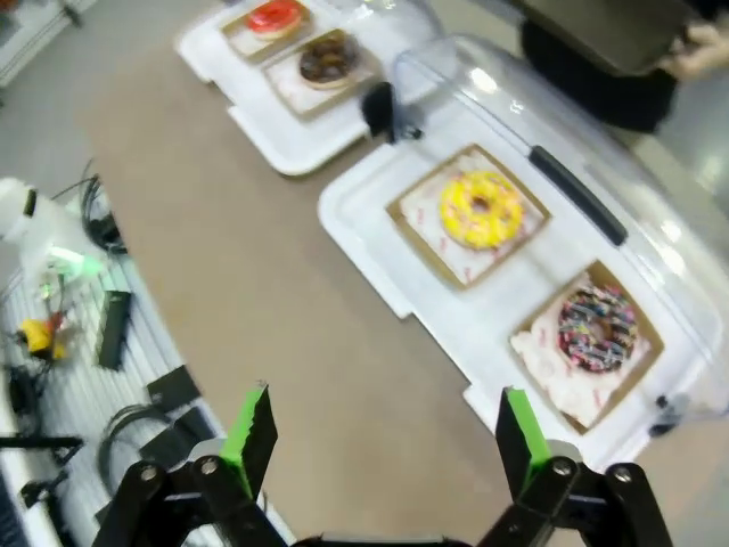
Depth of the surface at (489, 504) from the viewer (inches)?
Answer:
14.9 inches.
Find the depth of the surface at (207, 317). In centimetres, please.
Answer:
48.8 centimetres.
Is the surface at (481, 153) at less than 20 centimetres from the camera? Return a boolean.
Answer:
False
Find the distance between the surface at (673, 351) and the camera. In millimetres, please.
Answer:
387 millimetres.
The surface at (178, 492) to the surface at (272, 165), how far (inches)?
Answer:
18.8 inches.
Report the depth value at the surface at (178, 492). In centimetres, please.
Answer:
8.6 centimetres.
